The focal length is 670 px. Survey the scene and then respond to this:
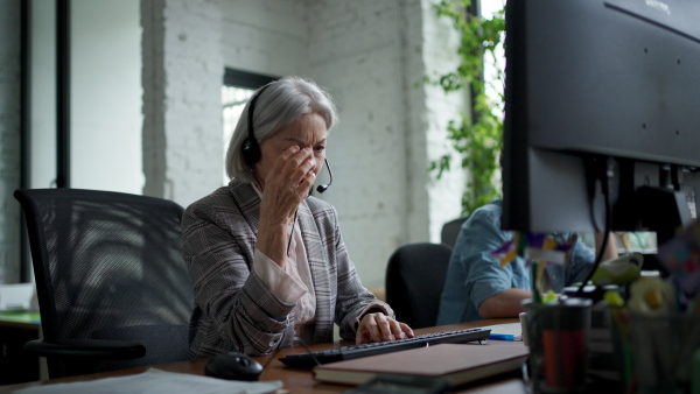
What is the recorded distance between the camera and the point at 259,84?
4.16m

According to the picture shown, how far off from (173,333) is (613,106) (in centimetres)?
107

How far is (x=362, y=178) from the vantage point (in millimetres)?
4125

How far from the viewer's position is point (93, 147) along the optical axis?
359 cm

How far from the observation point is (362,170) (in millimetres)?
4121

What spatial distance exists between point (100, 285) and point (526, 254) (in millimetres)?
995

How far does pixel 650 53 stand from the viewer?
0.87 metres

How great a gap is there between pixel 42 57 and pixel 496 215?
2.77 m

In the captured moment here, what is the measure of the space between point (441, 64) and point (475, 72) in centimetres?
46

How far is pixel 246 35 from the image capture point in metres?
4.05

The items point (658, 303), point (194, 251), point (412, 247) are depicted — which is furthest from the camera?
point (412, 247)

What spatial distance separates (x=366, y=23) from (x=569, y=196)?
139 inches

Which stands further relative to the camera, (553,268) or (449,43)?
(449,43)

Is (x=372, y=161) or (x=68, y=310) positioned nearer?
(x=68, y=310)

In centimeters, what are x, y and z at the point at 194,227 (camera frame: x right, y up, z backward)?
(-31, -6, -134)

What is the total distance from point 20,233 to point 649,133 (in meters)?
3.33

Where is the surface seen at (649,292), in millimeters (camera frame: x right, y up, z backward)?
(258, -82, -578)

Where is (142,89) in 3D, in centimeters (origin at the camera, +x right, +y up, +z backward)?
(-106, 55, -344)

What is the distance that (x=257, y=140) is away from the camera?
4.79 feet

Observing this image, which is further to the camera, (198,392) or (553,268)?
(553,268)

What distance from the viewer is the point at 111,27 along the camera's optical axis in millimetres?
3656

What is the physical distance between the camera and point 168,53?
10.9 feet

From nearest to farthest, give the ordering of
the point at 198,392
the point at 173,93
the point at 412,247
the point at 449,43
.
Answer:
the point at 198,392, the point at 412,247, the point at 173,93, the point at 449,43
